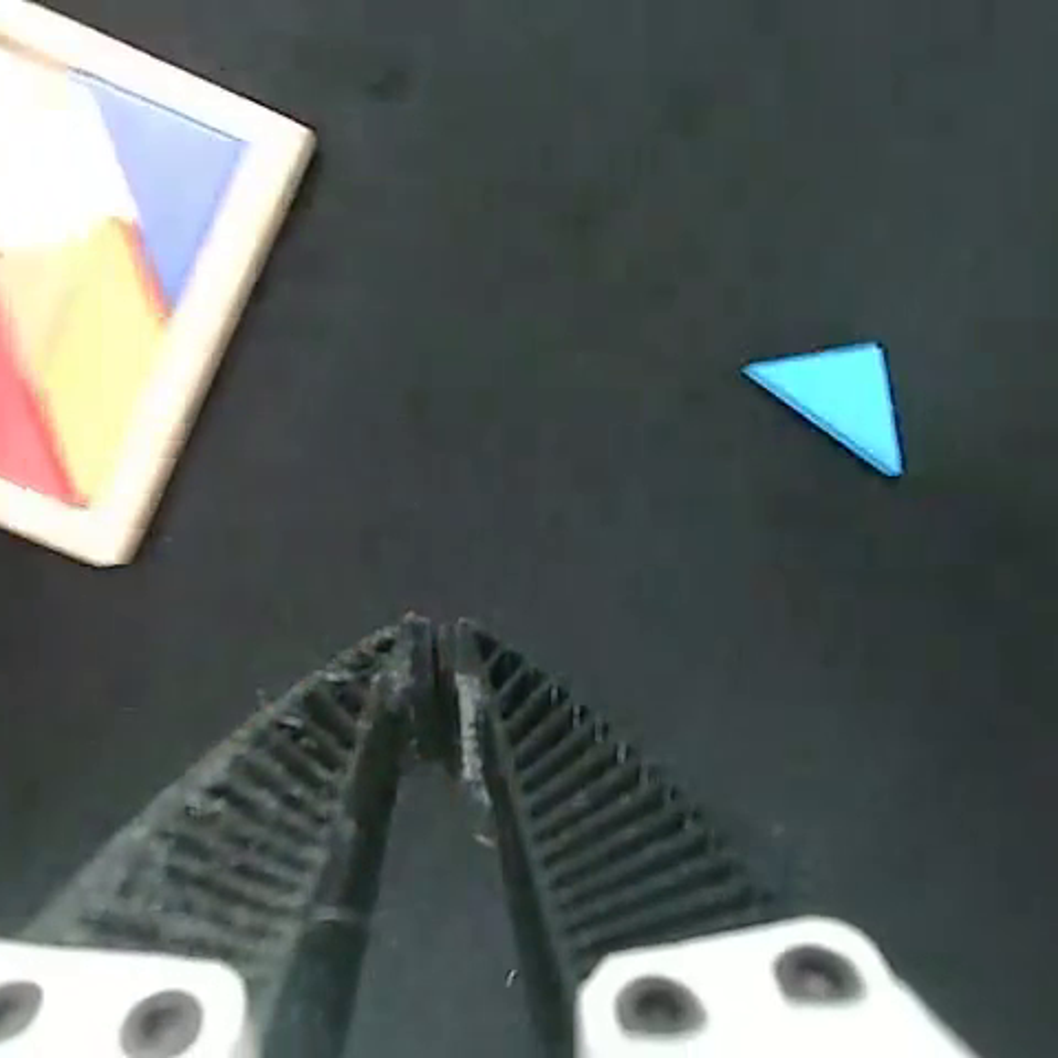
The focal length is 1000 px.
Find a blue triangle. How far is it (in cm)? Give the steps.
Location: (838, 386)
Endpoints: (819, 425), (877, 345)
Span in pixels = √((877 - 819)² + (425 - 345)²) = 99 px
Real span ≈ 2.9 cm
Distance from the camera = focal length × real span / span in pixels = 1000 × 2.9 / 99 = 29.3 cm
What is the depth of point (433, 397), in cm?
27.3
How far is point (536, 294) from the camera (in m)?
0.28
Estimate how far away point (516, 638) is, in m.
0.28
